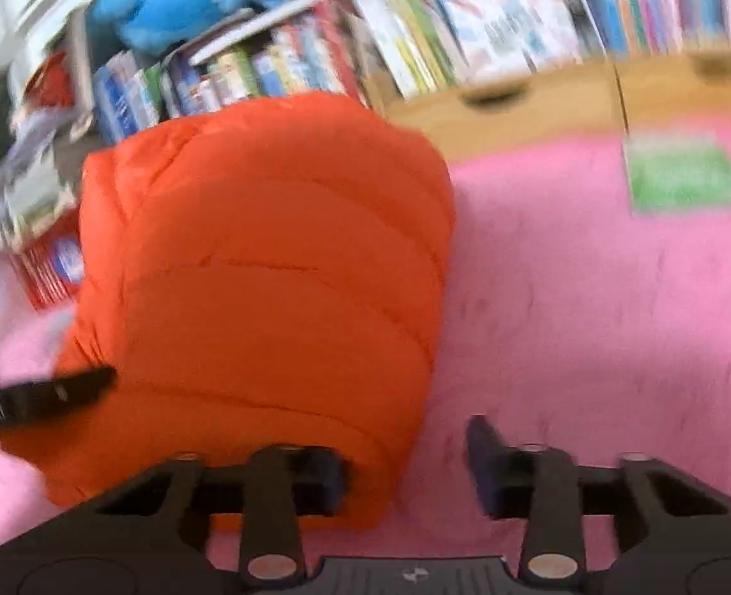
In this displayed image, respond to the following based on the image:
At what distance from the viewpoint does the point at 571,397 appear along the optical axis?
0.175 meters

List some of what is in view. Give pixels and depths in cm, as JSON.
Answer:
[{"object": "green booklet", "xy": [686, 173], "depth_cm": 29.6}]

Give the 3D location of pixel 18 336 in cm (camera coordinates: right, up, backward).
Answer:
(-60.7, -6.0, -66.8)

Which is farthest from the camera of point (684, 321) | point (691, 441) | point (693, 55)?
point (693, 55)

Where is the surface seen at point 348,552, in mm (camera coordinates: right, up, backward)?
(-8, -89, -151)

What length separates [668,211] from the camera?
0.870 feet

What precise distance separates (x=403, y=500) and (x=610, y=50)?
46.9cm

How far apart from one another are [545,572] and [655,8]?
1.714ft

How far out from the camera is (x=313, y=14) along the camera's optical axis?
46.7 cm

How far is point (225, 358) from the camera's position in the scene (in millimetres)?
160

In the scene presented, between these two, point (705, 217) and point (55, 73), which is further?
point (55, 73)

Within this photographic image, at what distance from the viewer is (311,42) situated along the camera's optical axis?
19.24 inches

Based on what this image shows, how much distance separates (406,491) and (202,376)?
8.5 cm

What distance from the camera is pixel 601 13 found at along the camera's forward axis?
0.382 m

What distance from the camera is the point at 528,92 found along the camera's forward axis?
0.423m

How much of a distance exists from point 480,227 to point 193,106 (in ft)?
1.367

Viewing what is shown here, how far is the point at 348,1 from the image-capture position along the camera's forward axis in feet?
1.535

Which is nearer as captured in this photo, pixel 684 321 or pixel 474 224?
pixel 684 321
